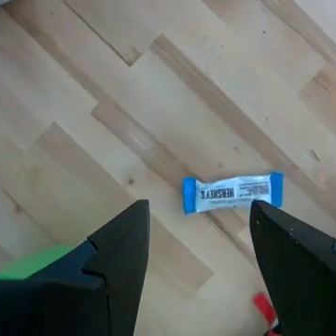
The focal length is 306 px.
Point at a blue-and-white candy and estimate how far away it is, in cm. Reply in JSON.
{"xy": [232, 192], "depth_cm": 28.0}
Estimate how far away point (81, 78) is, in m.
0.288
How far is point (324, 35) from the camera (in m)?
0.272
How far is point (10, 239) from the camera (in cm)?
31.0
